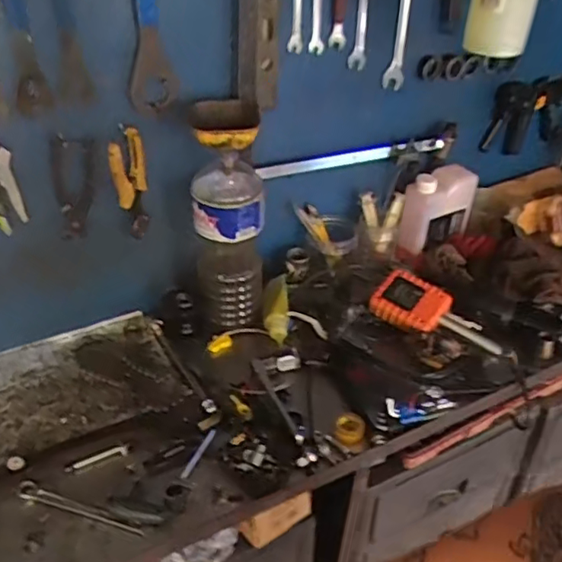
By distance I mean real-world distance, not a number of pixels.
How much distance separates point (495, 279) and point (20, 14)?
804 millimetres

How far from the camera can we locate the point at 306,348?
37.44 inches

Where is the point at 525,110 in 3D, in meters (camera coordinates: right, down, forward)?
(0.486, -0.338, 1.164)

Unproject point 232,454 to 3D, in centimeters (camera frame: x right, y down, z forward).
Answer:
(-6.1, 22.0, 74.4)

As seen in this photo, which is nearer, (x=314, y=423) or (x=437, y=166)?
(x=314, y=423)

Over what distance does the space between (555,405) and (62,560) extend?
81.4 centimetres

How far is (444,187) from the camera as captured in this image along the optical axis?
3.445 ft

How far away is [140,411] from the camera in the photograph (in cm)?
82.4

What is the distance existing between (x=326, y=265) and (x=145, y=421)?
0.426 metres

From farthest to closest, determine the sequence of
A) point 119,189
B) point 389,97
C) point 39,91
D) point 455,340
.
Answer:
point 389,97 → point 455,340 → point 119,189 → point 39,91

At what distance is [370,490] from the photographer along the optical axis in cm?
86.0

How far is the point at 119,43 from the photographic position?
71.9 centimetres

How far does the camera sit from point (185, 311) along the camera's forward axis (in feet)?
2.937

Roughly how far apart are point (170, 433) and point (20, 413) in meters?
0.210

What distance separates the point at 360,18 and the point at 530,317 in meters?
0.544

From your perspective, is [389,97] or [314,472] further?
[389,97]

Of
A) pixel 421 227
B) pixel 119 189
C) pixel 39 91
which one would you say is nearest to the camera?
pixel 39 91

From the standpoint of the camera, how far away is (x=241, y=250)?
0.914 metres

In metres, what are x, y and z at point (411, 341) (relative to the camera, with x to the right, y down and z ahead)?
(0.205, 0.095, 0.918)

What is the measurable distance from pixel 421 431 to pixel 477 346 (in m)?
0.192

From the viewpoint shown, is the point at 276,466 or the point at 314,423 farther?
the point at 314,423

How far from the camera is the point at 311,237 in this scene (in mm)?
1022

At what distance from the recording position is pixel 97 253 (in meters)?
0.868
